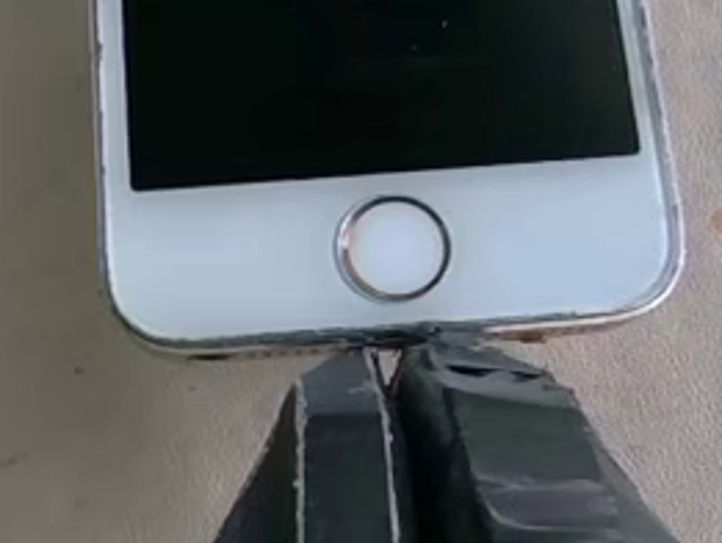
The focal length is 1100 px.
[request] What's the range from the camera to pixel column 615, row 159? Round it.
[reply] 11 centimetres
[request] Please report the distance between the lens and pixel column 396, row 483. Round it.
[reply] 7 centimetres
[request] For this image, determine the depth of pixel column 341, row 461. Round it.
[reply] 7 centimetres
[request] Checking: how far is pixel column 341, row 461 from pixel column 56, row 461? Round it.
[reply] 5 centimetres
[request] Work out how far pixel column 269, row 167 is from the camera's viewpoint. Round it.
[reply] 11 centimetres
